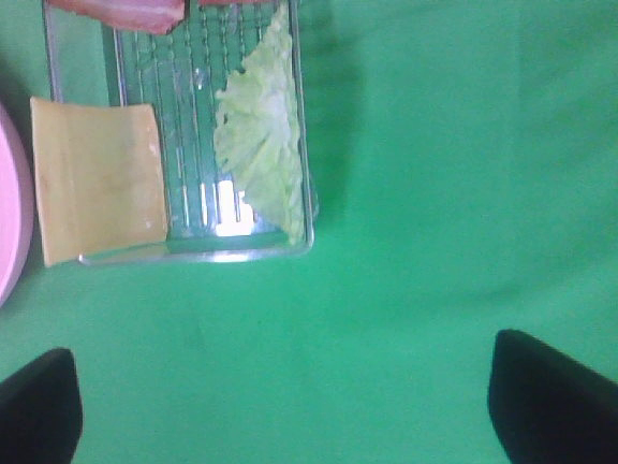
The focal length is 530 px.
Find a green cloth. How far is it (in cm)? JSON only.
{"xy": [313, 383], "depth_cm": 32.3}
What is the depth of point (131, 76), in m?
0.323
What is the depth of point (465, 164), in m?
0.292
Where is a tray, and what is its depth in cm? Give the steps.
Pixel: (101, 64)
Edge pixels: (173, 30), (193, 260)
Size in pixels = √((193 - 173)² + (260 - 30)²) = 231 px
Real size ≈ 13.6 cm
Distance from the camera = focal length · real size / size in pixels = 530 · 13.6 / 231 = 31.2 cm
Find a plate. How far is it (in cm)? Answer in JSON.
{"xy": [3, 198], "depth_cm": 34.3}
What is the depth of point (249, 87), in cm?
30.7
